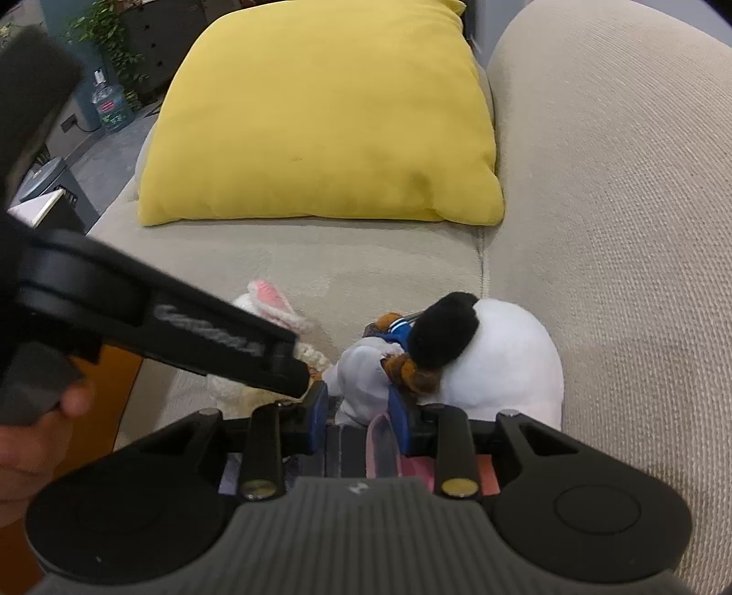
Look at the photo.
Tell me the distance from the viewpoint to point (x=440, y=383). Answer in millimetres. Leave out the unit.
157
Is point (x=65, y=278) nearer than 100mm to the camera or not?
Yes
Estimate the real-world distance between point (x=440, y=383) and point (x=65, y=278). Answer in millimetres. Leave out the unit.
152
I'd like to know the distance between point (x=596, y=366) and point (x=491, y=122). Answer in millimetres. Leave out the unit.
285
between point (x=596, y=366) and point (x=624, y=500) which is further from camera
point (x=596, y=366)
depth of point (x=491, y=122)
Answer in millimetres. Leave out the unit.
313
